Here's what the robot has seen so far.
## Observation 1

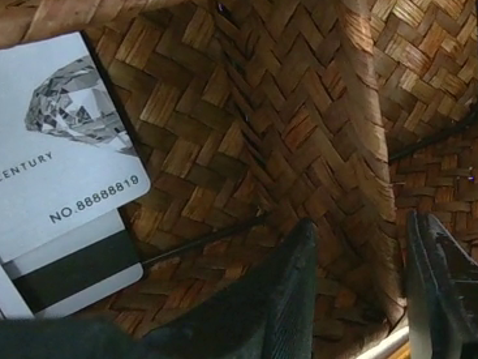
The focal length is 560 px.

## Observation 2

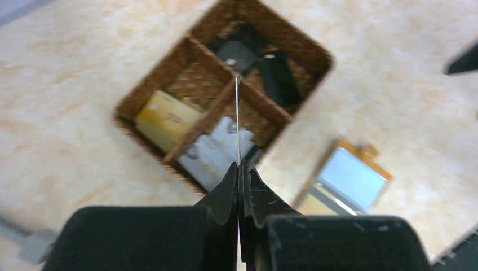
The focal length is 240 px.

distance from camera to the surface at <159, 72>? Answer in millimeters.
343 mm.
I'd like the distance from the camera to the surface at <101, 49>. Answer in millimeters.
406 mm.
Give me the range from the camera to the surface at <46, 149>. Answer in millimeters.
375 mm.
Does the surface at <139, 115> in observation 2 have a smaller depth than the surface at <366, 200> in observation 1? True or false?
False.
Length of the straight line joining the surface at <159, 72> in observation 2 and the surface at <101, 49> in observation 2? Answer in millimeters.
147 mm.
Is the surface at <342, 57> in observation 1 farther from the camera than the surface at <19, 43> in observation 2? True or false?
False.
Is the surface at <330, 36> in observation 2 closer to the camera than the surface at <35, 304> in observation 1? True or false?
False.
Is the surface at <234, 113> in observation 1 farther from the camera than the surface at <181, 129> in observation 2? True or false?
False.
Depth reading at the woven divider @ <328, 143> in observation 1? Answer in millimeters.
141 mm.
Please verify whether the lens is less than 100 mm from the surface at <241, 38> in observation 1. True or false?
False.
